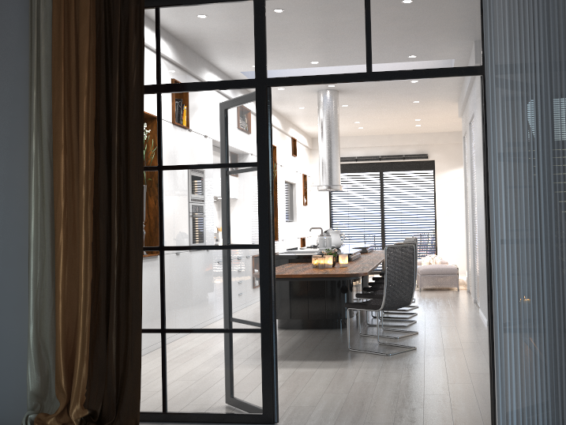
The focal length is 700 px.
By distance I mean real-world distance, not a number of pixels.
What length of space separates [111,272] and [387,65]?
2.06 metres

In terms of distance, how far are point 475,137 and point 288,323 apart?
3.49 m

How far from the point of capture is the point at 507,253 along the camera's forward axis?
12.6 feet

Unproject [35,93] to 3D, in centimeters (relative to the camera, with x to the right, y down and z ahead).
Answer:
(-152, -73, 438)

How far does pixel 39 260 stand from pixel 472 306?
7036 millimetres

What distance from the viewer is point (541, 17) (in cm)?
381

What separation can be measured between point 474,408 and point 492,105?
2001mm

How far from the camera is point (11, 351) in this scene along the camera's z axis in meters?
4.47

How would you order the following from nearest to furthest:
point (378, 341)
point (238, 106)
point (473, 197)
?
point (238, 106) < point (378, 341) < point (473, 197)

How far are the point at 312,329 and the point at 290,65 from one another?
14.8 feet

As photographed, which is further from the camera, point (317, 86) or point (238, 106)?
point (317, 86)

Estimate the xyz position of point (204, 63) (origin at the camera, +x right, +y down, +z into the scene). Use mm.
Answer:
(-495, -946, 4472)

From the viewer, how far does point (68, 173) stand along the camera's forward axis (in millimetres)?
4336

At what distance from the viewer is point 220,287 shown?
4.43m

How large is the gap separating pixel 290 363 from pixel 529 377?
9.19 ft

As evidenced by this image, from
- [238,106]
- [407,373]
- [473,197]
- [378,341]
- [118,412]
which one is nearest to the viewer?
[118,412]

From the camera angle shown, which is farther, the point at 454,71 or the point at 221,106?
the point at 221,106

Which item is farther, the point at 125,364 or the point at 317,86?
the point at 317,86

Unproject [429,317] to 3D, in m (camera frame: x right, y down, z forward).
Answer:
(1.88, 1.35, 8.89)

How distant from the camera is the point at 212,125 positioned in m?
4.46

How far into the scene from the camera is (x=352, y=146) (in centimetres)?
1679

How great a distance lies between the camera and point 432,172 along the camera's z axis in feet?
54.6

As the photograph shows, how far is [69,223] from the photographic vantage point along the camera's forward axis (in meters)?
4.32
